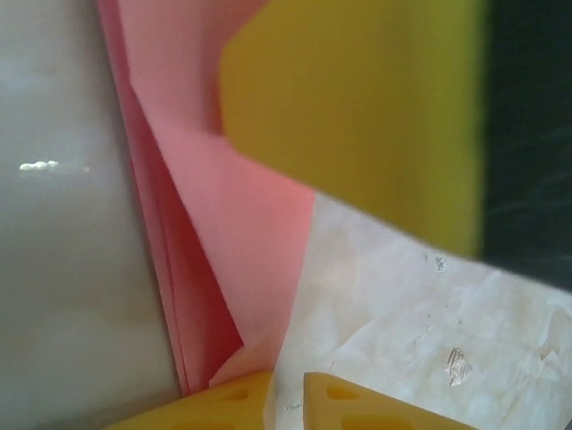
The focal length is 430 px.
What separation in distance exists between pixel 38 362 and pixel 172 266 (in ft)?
0.083

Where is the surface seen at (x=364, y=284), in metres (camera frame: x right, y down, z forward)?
(0.021, 0.019, 0.115)

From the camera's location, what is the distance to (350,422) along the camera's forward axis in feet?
0.223

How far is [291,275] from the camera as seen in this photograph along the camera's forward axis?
0.308 ft

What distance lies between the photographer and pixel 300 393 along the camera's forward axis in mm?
102

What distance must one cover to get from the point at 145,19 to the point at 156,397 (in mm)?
66

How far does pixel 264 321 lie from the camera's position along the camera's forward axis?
0.089 metres

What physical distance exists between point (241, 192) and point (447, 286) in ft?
0.307

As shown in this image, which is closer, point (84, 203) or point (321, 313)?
point (84, 203)

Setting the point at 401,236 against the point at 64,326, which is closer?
the point at 64,326

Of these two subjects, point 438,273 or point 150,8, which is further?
point 438,273

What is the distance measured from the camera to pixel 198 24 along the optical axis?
73mm

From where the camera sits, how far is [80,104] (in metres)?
0.067

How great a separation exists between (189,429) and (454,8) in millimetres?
69

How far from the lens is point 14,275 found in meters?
0.062

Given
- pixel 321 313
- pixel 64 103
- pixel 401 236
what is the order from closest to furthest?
1. pixel 64 103
2. pixel 321 313
3. pixel 401 236

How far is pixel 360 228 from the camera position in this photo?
0.368 ft

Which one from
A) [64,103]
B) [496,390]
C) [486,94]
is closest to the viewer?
[486,94]

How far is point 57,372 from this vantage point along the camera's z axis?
67 mm

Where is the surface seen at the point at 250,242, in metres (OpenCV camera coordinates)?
(-0.007, 0.006, 0.085)

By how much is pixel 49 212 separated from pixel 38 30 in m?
0.026

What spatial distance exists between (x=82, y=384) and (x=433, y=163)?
66mm

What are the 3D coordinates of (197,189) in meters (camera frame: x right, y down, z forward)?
(-0.015, -0.004, 0.076)
